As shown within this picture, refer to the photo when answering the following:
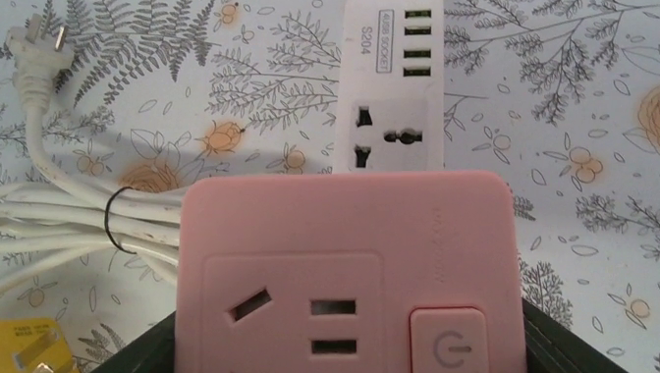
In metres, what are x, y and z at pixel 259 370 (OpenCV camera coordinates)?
(-0.012, 0.030, 0.071)

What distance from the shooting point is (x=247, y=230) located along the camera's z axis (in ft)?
0.242

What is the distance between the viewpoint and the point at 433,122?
0.607 ft

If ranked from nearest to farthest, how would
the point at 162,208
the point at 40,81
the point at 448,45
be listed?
the point at 162,208 → the point at 448,45 → the point at 40,81

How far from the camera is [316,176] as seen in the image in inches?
2.93

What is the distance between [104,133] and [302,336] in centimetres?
23.2

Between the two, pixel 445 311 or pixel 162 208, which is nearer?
pixel 445 311

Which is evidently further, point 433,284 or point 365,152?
point 365,152

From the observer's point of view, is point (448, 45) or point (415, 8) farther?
point (448, 45)

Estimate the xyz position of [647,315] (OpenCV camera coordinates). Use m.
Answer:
(0.138, 0.056, 0.177)

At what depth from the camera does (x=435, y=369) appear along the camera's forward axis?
0.223 ft

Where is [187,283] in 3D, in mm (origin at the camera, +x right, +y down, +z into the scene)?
(-24, 17, 74)

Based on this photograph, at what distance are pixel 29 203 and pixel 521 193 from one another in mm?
240

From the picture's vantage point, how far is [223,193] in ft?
0.245

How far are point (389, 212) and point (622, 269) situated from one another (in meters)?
0.167

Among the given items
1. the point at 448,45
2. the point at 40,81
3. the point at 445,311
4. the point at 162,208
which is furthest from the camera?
the point at 40,81

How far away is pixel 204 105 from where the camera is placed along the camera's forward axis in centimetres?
24.6

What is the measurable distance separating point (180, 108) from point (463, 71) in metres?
0.162

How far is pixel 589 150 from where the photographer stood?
0.197 meters

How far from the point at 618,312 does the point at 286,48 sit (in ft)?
0.701

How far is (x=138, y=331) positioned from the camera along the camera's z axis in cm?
22.1

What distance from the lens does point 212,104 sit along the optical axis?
245 mm

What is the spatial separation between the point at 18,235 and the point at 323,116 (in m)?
0.168
